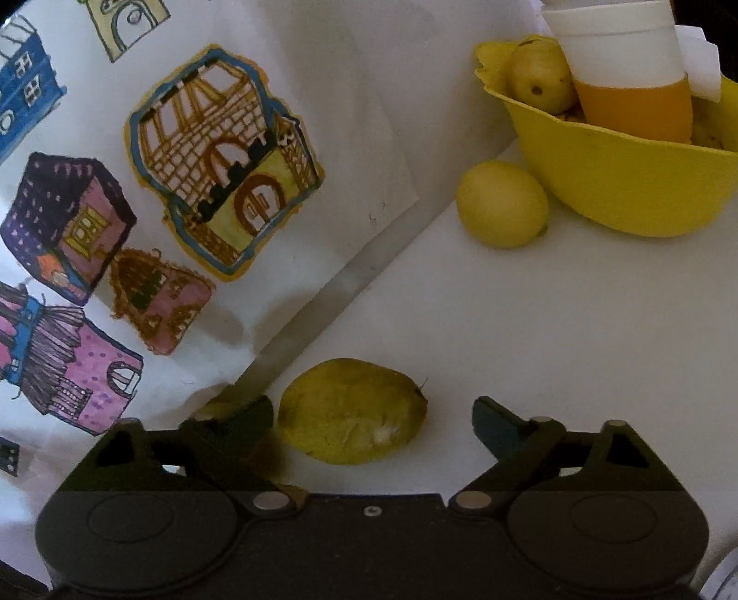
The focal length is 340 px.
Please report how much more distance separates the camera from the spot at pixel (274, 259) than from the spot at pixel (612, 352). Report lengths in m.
0.041

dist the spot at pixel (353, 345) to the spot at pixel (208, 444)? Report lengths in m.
0.141

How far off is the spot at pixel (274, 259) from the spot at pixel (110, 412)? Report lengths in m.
0.136

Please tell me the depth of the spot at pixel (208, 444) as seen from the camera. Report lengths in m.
0.073

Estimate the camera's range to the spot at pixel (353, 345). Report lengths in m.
0.210

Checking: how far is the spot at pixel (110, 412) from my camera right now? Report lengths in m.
0.152

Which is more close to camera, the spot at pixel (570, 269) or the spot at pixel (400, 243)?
spot at pixel (570, 269)

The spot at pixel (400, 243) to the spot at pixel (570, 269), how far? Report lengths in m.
0.119

